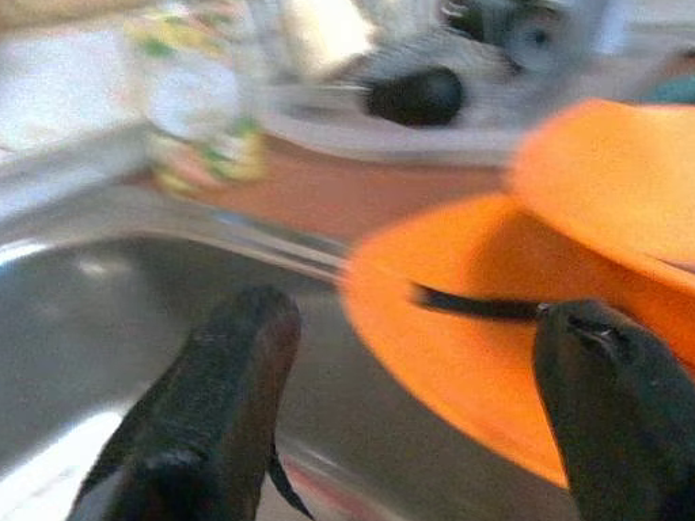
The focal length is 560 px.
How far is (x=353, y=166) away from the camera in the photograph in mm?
404

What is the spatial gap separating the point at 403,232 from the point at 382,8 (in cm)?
29.7

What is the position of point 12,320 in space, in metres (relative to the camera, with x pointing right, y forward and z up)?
(-0.201, 0.337, -0.036)

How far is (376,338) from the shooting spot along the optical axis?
179 millimetres

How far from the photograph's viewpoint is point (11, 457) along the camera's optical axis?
1.152ft

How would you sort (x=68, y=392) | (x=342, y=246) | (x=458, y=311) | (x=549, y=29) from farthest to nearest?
(x=549, y=29), (x=68, y=392), (x=342, y=246), (x=458, y=311)

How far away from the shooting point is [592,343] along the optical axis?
0.08 m

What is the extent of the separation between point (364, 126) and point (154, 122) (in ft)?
0.49

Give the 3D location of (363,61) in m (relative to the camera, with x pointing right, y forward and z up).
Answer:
(0.014, 0.482, 0.173)

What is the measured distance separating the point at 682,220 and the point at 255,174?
0.895ft

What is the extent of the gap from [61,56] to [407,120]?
26.2 cm

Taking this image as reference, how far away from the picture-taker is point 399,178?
0.38 meters

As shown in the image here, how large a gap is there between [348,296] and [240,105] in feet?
0.77

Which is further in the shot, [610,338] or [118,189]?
[118,189]

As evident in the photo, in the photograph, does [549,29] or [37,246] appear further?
[549,29]

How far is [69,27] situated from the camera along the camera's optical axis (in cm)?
41.9

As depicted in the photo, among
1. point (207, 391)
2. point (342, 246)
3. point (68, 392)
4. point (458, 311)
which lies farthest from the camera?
point (68, 392)

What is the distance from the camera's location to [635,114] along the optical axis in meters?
0.26

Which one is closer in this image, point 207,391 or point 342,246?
point 207,391

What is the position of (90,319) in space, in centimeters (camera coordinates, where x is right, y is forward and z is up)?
(-16.4, 35.6, -3.8)

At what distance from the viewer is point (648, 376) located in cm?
7.0

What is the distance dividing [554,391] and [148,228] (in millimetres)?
294

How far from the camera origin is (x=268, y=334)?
82mm
